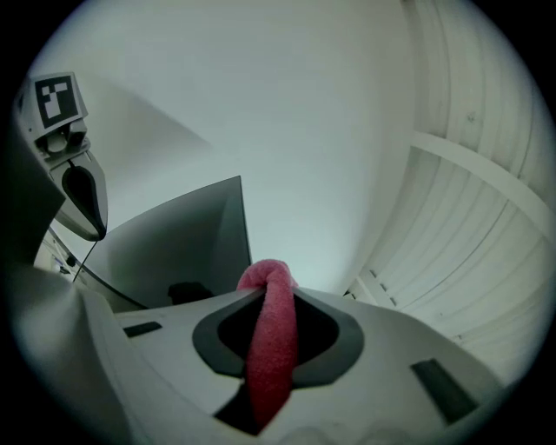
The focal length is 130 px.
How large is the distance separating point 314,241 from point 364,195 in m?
0.434

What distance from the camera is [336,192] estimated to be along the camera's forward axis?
2.181ft

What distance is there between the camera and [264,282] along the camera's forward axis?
0.100 m

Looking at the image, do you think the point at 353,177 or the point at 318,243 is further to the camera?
the point at 318,243

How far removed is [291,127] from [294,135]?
31 mm

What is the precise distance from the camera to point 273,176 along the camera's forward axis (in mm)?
533

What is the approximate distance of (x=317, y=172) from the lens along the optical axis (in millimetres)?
566

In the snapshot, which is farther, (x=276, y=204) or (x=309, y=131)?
(x=276, y=204)

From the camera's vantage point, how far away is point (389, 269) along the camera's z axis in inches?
46.65

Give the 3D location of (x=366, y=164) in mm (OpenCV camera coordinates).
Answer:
(460, -306, 595)

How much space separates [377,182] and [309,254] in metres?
0.668

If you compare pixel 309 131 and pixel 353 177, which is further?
pixel 353 177

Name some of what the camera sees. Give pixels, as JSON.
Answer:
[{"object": "cloth", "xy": [267, 348]}]

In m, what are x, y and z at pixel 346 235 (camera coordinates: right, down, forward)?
(0.502, 0.107, 0.932)

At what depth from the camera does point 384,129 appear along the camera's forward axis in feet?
1.587

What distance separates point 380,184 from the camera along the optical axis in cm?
71.2

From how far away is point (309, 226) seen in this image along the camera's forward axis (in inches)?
30.22

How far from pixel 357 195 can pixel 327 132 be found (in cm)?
43.0
